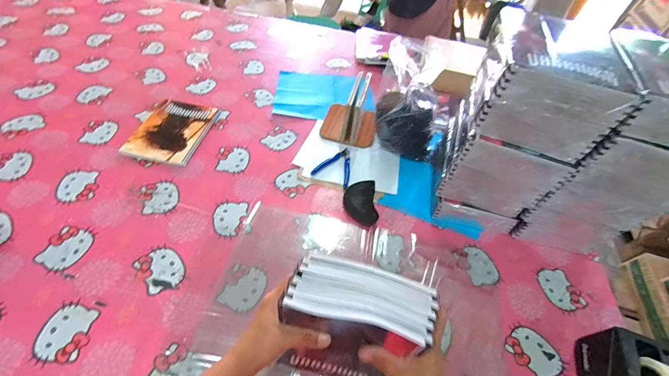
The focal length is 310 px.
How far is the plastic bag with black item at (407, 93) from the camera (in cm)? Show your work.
Opposite edges: (405, 37), (407, 159)
Physical size ≈ 27.6 cm
Apparent size = √((407 − 405)² + (159 − 37)²) = 122 px
Distance from the camera = focal length × physical size / apparent size = 310 × 27.6 / 122 = 70.1 cm
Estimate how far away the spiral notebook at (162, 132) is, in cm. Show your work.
Opposite edges: (119, 151), (218, 109)
Physical size ≈ 25.6 cm
Apparent size = √((218 − 119)² + (151 − 109)²) = 108 px
Distance from the camera = focal length × physical size / apparent size = 310 × 25.6 / 108 = 73.5 cm
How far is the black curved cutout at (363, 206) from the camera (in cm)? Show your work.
Opposite edges: (366, 180), (366, 227)
Physical size ≈ 9.8 cm
Apparent size = 227 − 180 = 47 px
Distance from the camera = focal length × physical size / apparent size = 310 × 9.8 / 47 = 64.6 cm
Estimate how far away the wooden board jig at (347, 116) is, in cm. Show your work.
Opposite edges: (359, 72), (359, 147)
Physical size ≈ 18.9 cm
Apparent size = 147 − 72 = 75 px
Distance from the camera = focal length × physical size / apparent size = 310 × 18.9 / 75 = 78.1 cm
